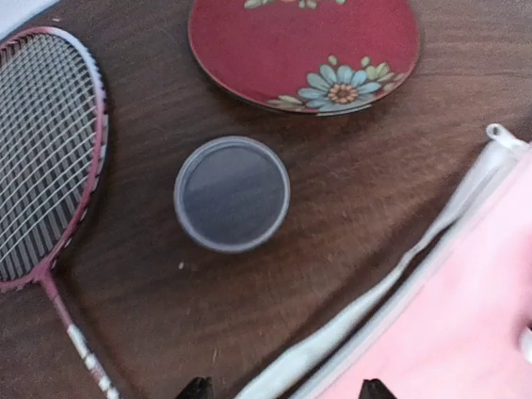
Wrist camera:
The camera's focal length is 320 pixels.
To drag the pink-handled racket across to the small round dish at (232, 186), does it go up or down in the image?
Down
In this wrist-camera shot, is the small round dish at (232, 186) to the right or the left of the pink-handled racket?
Right
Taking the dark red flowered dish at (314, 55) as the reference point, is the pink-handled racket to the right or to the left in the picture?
Left
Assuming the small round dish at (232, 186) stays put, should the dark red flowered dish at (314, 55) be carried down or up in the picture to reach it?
Down
